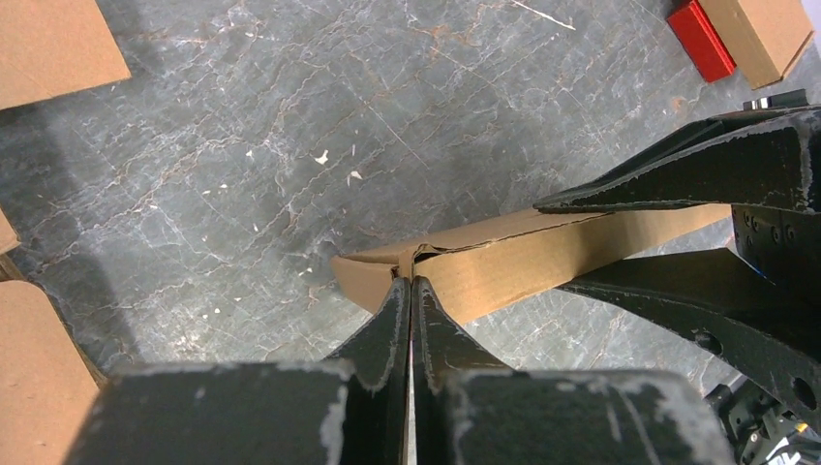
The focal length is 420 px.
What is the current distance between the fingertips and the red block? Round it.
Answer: ~42 centimeters.
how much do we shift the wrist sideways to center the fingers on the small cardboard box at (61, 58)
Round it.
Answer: Left 16 centimeters.
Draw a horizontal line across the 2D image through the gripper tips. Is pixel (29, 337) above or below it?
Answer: Below.
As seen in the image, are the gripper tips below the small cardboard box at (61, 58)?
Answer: Yes.
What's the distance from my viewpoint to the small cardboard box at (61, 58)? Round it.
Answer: ~19 centimeters.
